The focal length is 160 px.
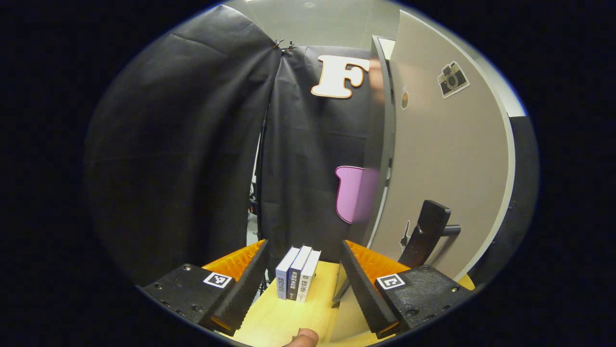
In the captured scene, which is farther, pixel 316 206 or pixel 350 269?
pixel 316 206

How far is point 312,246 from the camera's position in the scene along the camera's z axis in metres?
0.697

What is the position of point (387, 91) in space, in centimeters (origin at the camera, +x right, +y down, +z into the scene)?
(16.8, -20.1, 24.5)

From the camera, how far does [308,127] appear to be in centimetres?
63.7

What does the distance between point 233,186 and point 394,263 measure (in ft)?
1.938

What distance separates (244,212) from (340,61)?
91.3 cm

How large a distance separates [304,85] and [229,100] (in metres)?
0.370

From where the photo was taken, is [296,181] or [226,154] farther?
[296,181]

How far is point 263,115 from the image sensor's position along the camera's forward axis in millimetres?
598

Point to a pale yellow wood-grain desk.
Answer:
(284,320)

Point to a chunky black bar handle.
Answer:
[426,234]

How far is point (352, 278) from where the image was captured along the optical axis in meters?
0.089

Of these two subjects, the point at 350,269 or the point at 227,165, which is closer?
the point at 350,269

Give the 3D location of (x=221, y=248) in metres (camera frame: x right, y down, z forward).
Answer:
(-0.374, 0.359, 0.520)

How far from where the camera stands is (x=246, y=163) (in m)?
0.584

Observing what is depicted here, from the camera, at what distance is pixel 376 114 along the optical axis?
35.3cm

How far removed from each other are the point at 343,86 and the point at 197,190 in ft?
2.370

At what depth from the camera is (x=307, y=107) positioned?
0.626 m

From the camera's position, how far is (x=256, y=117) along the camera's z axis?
57.0 centimetres
